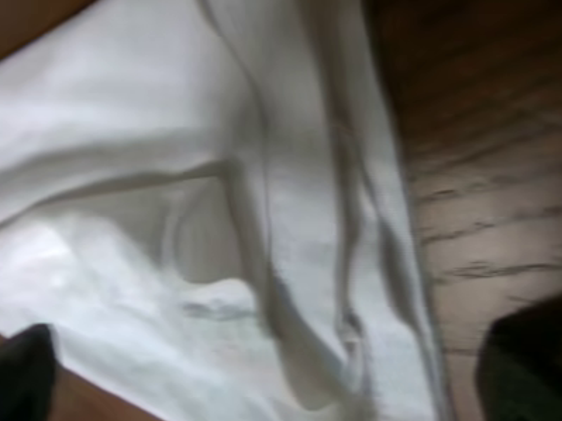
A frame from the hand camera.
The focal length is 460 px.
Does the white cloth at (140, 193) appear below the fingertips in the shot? No.
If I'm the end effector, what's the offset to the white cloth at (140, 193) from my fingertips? To bring the fingertips to the white cloth at (140, 193), the gripper must move 4.2 cm to the left, 1.1 cm up and 6.3 cm forward.
